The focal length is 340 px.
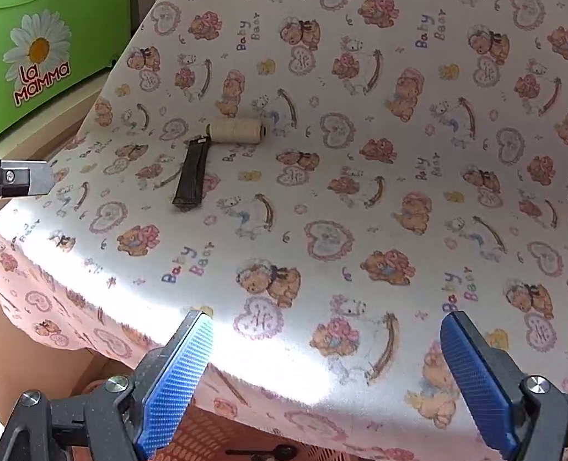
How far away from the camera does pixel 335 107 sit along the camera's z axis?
0.29 meters

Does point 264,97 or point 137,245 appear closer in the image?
point 137,245

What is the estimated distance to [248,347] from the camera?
0.17 metres

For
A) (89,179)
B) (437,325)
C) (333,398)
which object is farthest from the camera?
(89,179)

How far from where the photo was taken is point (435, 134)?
0.901ft

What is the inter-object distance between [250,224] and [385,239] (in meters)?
0.09

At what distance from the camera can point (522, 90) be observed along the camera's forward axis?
0.23 meters

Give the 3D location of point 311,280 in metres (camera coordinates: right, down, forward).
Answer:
(0.016, 0.029, 0.196)

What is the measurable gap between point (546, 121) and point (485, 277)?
0.18 meters

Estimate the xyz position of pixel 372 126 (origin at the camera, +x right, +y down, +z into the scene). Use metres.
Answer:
(0.079, -0.095, 0.290)

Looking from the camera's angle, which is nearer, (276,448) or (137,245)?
(137,245)

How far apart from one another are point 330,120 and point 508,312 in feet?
0.73

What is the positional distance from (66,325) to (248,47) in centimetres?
37.2

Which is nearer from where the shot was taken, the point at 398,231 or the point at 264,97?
the point at 398,231

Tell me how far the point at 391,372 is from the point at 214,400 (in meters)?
0.11

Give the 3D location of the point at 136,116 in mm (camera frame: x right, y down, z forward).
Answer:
(-174, -129, 351)

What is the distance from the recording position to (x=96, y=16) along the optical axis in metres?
0.38

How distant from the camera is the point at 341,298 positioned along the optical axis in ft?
0.61

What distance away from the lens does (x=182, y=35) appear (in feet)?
0.95

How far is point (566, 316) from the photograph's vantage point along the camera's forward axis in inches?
6.28

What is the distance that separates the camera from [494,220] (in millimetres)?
230

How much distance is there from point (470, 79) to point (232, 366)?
11.21 inches

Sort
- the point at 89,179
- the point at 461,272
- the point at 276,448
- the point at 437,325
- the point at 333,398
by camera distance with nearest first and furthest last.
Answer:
the point at 333,398 → the point at 437,325 → the point at 461,272 → the point at 89,179 → the point at 276,448
